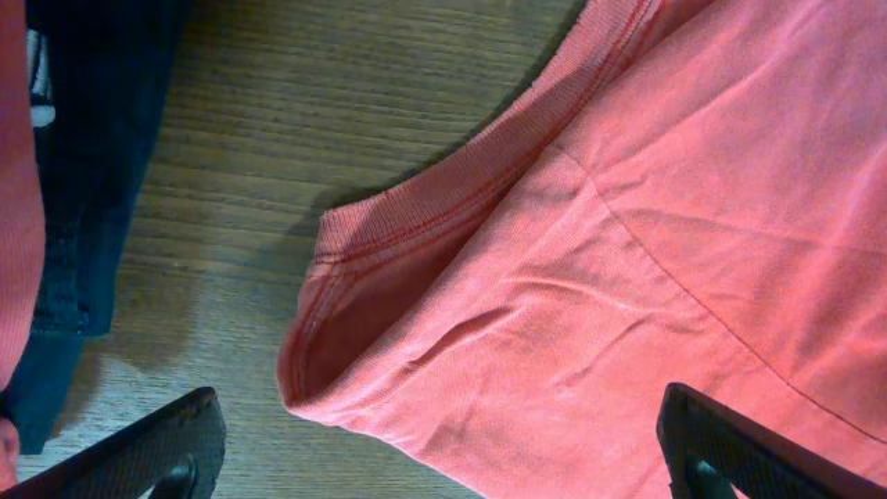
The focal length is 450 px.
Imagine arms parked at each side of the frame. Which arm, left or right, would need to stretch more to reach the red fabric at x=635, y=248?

left

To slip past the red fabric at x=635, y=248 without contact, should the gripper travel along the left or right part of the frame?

left

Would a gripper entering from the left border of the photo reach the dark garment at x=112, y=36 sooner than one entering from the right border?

yes

